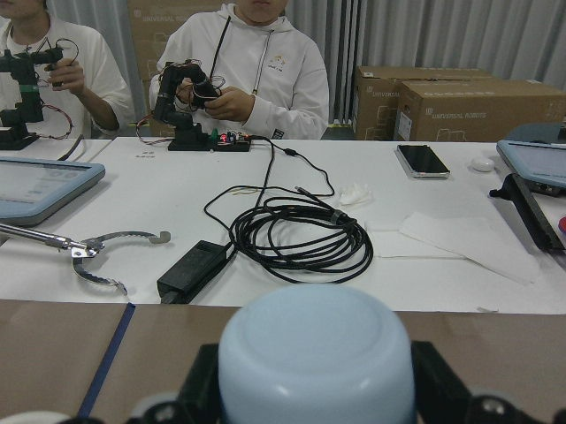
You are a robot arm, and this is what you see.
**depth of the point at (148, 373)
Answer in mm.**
Approx. 367 mm.

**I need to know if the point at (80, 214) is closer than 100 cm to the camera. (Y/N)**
Y.

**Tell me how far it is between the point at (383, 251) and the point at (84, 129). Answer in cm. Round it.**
Approx. 114 cm.

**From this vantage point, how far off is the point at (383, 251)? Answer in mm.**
Approx. 649 mm.

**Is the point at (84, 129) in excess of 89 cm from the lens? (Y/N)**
Y.

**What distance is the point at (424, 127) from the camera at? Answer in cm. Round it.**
Approx. 244 cm.

